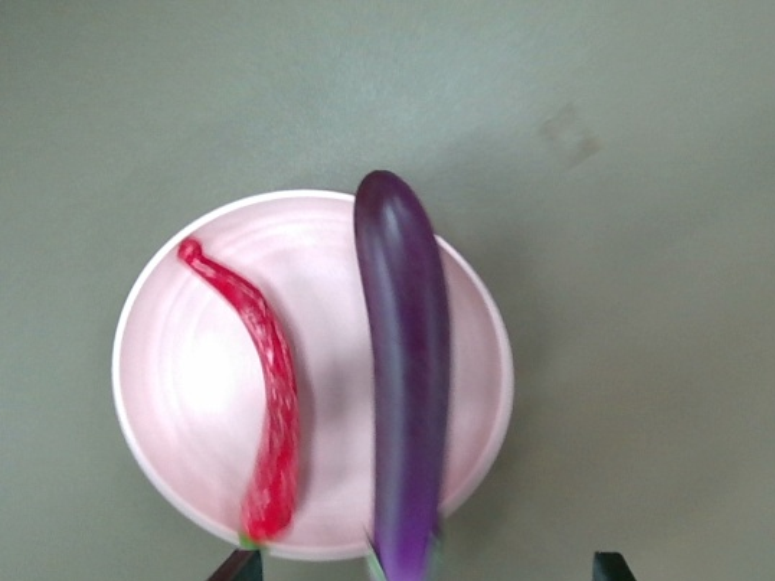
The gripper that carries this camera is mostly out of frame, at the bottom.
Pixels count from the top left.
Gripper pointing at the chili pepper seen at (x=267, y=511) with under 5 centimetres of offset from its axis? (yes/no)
no
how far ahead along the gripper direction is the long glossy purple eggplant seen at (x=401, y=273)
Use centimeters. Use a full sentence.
Looking down the gripper's axis, the fingertips are behind the long glossy purple eggplant by 7.5 centimetres.
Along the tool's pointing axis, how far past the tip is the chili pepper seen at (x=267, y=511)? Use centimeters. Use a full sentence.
Along the gripper's pointing direction, the chili pepper seen at (x=267, y=511) lies ahead of the fingertips by 12.3 centimetres.
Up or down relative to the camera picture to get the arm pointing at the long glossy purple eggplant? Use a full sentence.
Pointing the TCP at the long glossy purple eggplant means moving it in the image up.
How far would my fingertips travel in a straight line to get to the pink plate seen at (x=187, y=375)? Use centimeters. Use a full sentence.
The separation between the fingertips and the pink plate measures 19.4 centimetres.
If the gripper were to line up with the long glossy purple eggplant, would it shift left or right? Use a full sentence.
The lateral correction needed for the long glossy purple eggplant is to the left.
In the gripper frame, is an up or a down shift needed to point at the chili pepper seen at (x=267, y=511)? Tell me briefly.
Move down.
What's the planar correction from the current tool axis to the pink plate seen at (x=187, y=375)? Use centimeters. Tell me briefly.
You'd move 13.6 centimetres left and 3.9 centimetres up.
